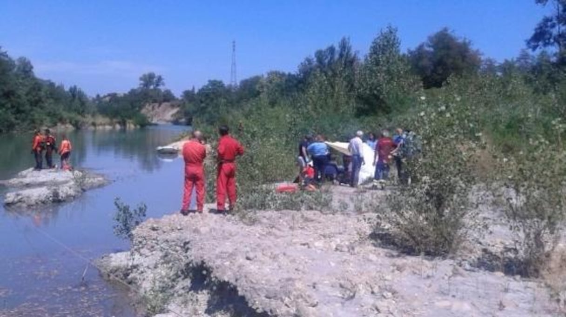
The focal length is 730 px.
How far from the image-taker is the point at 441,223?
9.85 metres

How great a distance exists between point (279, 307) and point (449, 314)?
5.62 ft

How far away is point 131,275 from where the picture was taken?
11930mm

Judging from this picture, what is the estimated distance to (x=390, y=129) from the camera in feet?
84.6

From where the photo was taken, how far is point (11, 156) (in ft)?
137

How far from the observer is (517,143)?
18.3m

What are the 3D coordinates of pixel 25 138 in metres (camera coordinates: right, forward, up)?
(-23.11, 65.50, 1.82)

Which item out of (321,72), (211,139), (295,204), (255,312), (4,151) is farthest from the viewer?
(4,151)

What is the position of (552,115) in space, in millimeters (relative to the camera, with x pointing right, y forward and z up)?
(7820, 21172, 1262)

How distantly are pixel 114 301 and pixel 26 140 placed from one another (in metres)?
54.2

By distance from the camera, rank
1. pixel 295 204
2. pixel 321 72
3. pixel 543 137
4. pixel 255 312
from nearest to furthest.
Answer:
pixel 255 312
pixel 543 137
pixel 295 204
pixel 321 72

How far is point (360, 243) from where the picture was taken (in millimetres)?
10578

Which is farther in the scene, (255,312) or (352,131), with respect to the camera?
(352,131)

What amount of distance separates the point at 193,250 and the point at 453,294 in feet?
13.4

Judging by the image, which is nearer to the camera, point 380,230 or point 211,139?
point 380,230

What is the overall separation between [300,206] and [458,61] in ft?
125

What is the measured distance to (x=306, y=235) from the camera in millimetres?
11258

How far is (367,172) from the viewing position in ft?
63.4

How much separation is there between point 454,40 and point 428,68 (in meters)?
2.71

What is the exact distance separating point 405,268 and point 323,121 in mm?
20439

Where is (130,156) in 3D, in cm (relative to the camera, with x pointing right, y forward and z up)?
(-971, 4653, 13)

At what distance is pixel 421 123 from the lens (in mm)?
10258

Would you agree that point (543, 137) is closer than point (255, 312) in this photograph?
No
